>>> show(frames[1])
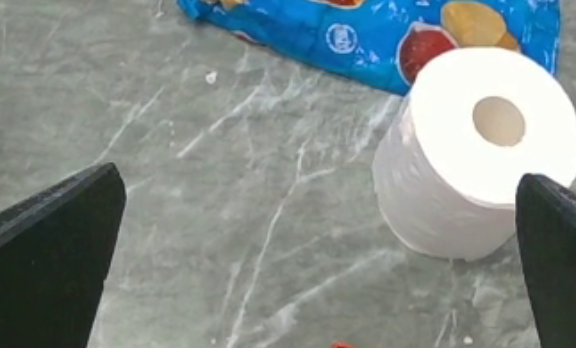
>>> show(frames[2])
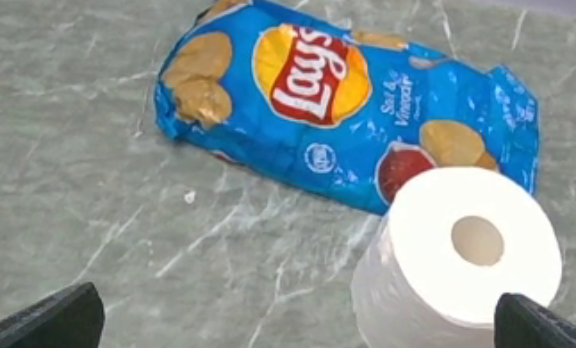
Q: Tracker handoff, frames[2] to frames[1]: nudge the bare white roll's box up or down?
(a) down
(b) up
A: b
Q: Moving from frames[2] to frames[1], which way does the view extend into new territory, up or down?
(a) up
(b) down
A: b
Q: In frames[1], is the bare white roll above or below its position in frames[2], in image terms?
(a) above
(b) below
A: a
